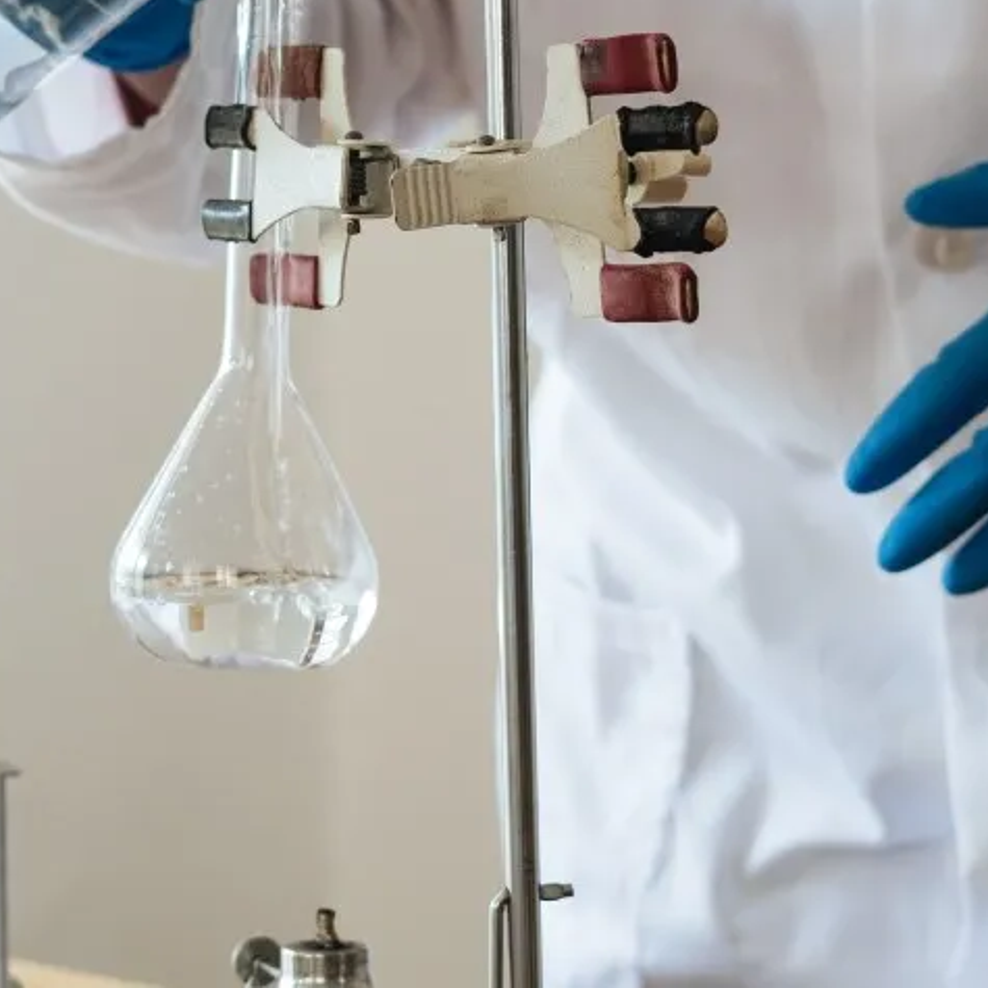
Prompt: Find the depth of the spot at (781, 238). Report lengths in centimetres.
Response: 117.7 centimetres

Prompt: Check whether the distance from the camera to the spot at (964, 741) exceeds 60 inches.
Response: no

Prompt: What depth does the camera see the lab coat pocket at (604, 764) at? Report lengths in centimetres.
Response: 123.1 centimetres

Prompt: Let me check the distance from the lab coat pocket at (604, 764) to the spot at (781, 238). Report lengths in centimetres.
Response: 20.1 centimetres

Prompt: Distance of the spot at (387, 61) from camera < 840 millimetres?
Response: no

